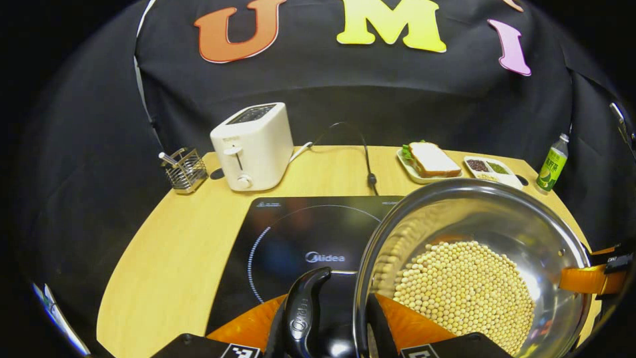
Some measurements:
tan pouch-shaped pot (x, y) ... tan pouch-shaped pot not found
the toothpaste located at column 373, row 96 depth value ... not in frame
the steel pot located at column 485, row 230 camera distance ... 17.5 centimeters
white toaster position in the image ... column 252, row 146
